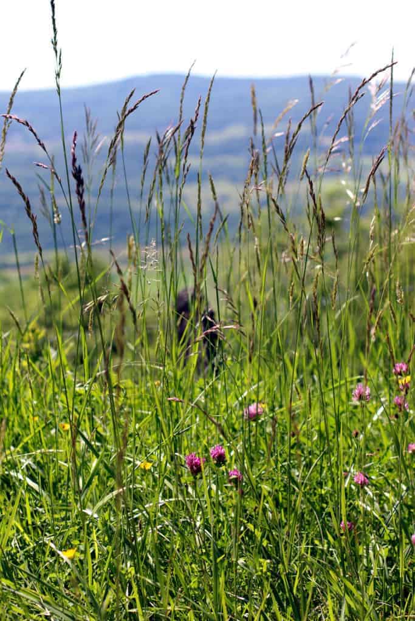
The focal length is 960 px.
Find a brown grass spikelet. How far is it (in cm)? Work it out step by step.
Location: (79, 186)
Opposite edges: (73, 133), (87, 244)
Apparent size = √((87 - 73)² + (244 - 133)²) = 112 px
True size ≈ 10.5 cm
Distance = focal length · true size / apparent size = 960 · 10.5 / 112 = 90.0 cm
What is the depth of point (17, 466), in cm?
126.8
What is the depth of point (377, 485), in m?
1.307
